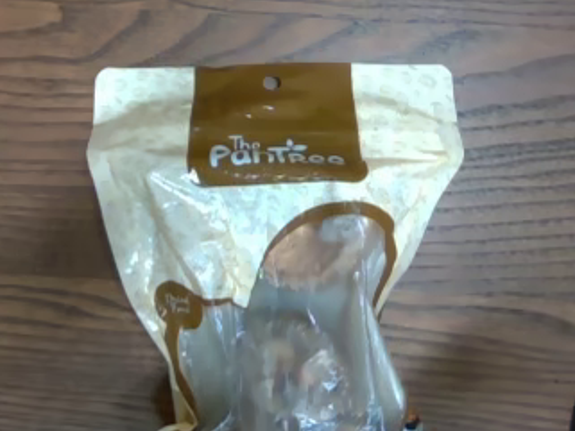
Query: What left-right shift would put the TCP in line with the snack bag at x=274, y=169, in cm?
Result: right 1.5 centimeters
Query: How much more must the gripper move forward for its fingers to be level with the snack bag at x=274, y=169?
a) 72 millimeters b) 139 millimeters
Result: b
